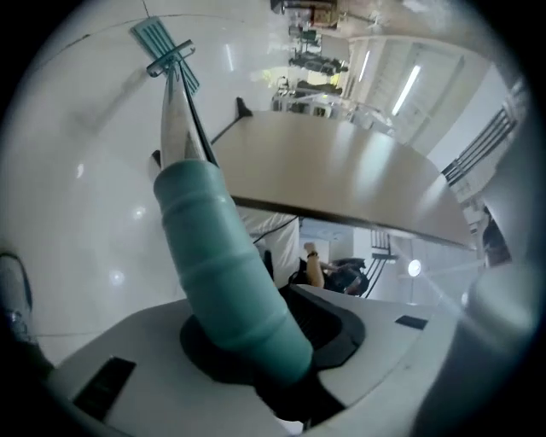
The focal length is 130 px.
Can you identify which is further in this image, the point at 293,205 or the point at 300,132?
the point at 300,132

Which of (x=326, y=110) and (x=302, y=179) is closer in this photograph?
(x=302, y=179)

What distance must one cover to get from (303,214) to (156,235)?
0.509m

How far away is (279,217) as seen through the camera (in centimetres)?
71.8

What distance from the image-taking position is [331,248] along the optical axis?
11.595ft

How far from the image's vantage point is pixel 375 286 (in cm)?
290.2

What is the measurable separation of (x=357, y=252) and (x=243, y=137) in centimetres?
405.7

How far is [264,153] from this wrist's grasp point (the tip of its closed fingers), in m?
0.513

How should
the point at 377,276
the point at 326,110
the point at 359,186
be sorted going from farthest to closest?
1. the point at 377,276
2. the point at 326,110
3. the point at 359,186

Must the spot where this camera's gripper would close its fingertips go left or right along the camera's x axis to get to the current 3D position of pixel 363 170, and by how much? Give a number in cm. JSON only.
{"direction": "right", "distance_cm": 37.5}

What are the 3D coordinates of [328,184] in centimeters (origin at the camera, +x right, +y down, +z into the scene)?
(18.8, -11.4, 41.4)

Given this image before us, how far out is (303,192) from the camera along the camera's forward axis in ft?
1.295

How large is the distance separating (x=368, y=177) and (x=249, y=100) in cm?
111.5

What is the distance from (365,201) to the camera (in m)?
0.383

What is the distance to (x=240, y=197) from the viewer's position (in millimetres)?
383

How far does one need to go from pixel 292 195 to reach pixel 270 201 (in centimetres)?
7.0

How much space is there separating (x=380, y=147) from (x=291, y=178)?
691 millimetres

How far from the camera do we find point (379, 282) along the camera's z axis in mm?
2945

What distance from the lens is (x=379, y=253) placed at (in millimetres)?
3325

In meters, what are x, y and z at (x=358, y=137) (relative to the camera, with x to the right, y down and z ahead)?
(0.527, -0.496, 0.632)

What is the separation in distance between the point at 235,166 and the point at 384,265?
480.6 cm

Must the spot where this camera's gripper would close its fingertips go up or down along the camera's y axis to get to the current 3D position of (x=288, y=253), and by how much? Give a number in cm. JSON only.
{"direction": "down", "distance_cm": 15.1}

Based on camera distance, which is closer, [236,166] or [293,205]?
[293,205]

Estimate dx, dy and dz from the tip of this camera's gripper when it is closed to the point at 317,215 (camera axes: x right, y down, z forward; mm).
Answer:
(123, -61, 257)

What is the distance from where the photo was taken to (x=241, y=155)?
0.496 m

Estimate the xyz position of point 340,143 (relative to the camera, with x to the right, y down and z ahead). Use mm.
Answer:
(351, -387, 570)

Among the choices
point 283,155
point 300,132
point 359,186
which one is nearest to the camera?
point 359,186
